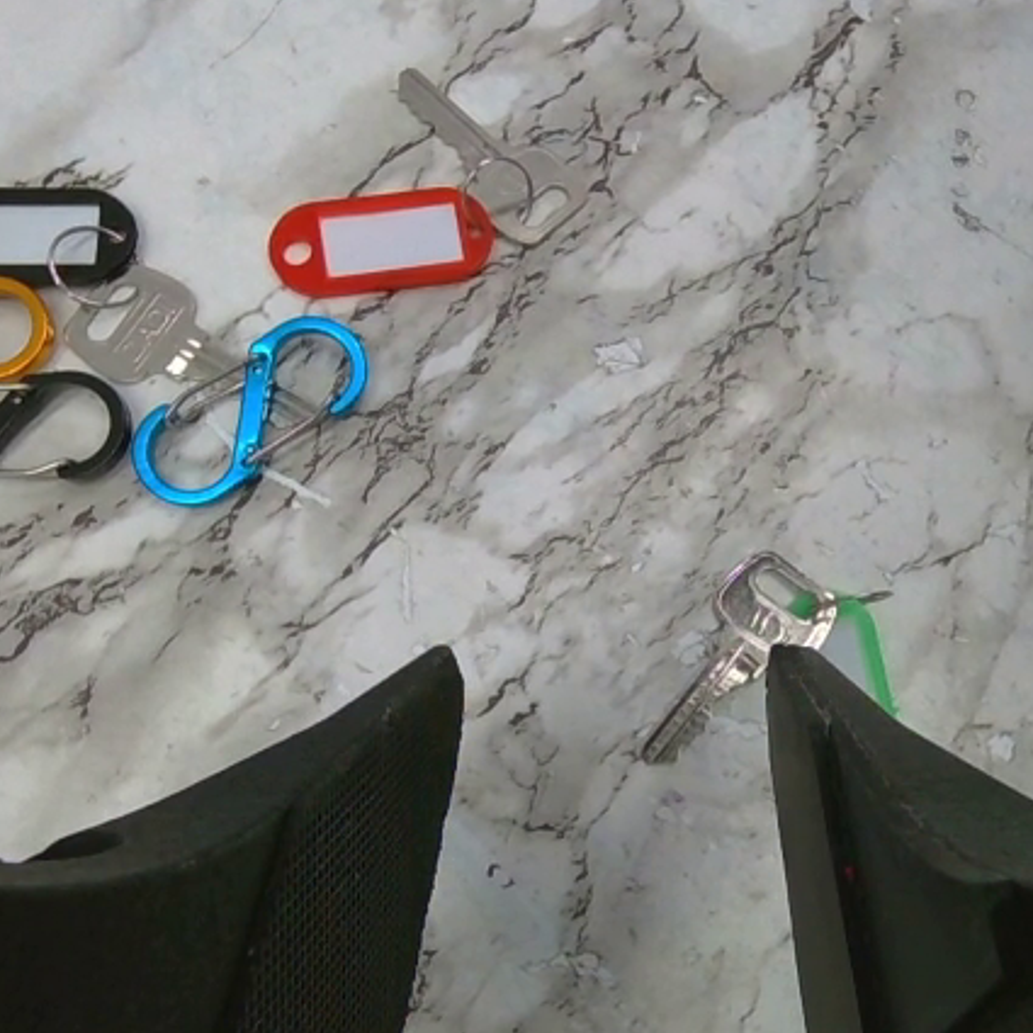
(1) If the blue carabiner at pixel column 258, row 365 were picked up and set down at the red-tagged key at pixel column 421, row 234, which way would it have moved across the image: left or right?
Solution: Right
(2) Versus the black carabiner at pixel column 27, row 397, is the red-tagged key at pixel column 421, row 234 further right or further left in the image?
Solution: Right
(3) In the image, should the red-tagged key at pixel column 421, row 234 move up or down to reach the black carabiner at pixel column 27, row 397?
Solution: Down
